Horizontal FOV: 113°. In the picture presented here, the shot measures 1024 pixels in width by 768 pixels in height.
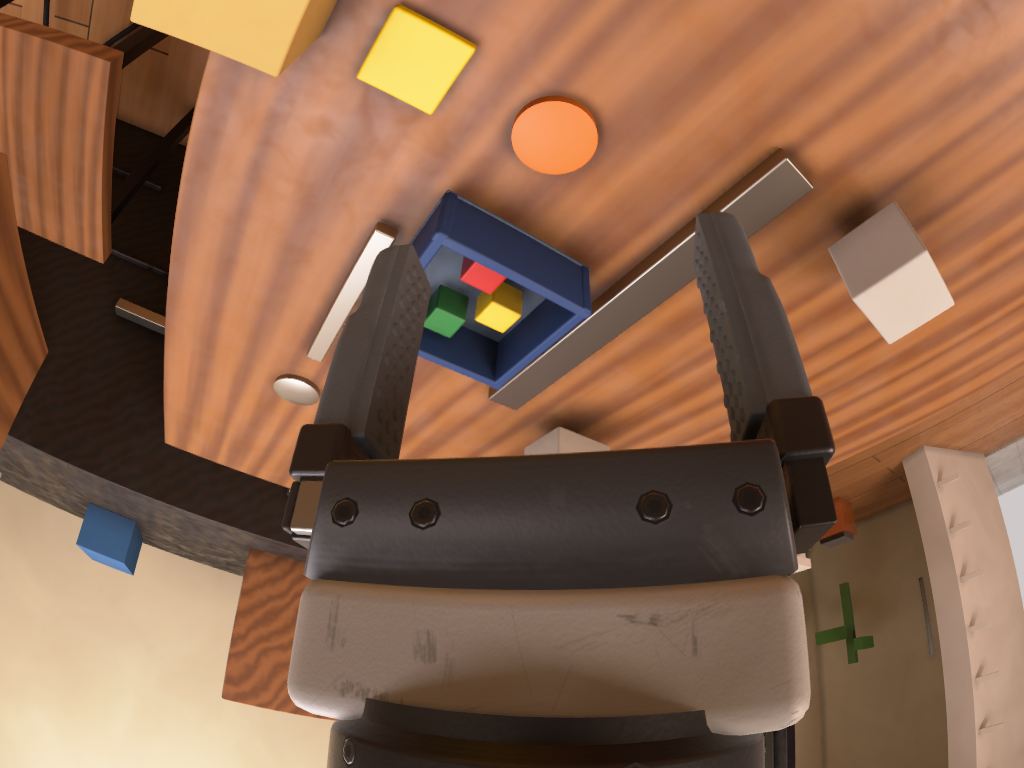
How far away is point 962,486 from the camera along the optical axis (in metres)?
2.06

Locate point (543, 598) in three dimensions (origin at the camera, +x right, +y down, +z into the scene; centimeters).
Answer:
(0.4, 2.7, 6.1)

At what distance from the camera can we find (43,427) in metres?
0.65

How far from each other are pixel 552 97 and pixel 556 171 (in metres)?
0.05

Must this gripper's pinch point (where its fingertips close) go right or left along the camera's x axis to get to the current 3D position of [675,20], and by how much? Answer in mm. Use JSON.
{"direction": "right", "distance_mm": 74}

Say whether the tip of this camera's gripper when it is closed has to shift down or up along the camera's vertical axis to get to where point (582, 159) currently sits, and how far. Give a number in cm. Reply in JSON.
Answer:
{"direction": "up", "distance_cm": 9.9}

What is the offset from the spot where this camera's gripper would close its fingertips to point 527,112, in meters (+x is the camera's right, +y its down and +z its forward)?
(-0.002, -0.118, 0.138)

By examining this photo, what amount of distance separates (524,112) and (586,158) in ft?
0.15

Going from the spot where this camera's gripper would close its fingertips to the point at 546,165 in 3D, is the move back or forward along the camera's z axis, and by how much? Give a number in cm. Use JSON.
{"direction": "forward", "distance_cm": 16.5}

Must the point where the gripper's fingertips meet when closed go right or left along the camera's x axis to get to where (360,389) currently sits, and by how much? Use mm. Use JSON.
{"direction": "left", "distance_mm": 41}

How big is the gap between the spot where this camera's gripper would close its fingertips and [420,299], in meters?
0.04

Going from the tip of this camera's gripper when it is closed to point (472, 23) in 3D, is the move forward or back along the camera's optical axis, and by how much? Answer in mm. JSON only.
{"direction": "forward", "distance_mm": 101}

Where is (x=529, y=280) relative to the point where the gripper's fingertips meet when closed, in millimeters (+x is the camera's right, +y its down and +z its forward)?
(0, -32, 199)

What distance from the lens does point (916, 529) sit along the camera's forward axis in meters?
2.68

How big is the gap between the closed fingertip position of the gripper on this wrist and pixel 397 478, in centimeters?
7.5

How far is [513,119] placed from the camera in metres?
0.28

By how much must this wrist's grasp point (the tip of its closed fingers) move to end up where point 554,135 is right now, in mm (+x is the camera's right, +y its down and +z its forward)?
(14, -109, 148)

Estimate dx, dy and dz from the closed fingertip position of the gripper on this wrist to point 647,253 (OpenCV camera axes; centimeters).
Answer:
(8.6, -6.0, 23.0)

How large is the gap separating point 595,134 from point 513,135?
4.7 cm

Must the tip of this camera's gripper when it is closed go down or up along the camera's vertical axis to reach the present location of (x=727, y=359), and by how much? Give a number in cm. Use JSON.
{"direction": "down", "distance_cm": 2.8}
